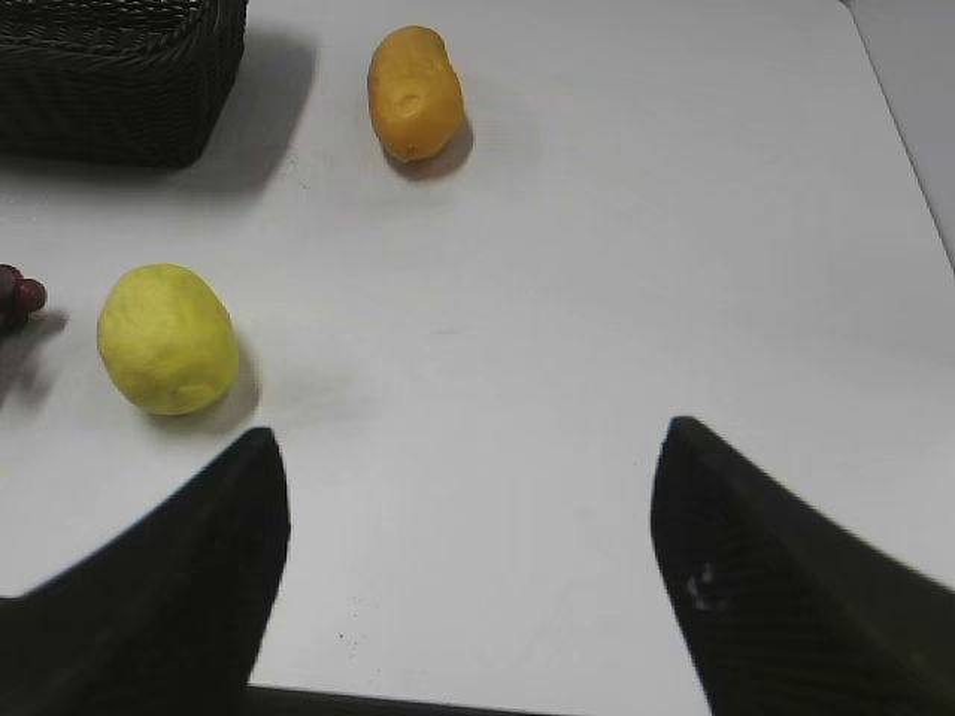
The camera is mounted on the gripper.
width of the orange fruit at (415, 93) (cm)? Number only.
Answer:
6
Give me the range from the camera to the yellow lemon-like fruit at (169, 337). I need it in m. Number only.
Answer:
0.33
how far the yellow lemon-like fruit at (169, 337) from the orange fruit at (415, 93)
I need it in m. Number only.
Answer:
0.22
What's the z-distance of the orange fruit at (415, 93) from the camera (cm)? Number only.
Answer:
46
